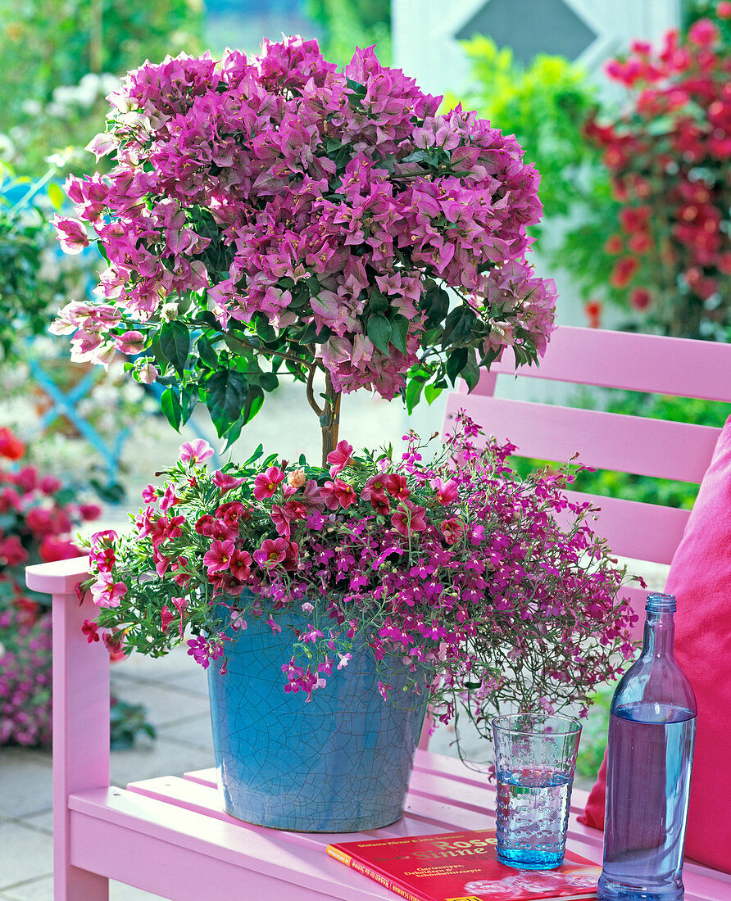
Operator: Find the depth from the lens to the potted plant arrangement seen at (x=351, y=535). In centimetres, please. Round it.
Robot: 166 cm
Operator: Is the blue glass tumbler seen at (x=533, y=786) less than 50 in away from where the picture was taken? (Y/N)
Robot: N
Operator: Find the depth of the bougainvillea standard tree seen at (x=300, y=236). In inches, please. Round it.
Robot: 65 in
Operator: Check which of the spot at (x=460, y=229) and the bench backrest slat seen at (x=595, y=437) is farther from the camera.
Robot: The bench backrest slat seen at (x=595, y=437)
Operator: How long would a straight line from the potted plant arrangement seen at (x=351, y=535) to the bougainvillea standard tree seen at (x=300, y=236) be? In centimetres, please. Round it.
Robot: 28 cm
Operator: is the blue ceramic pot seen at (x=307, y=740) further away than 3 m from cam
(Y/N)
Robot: N
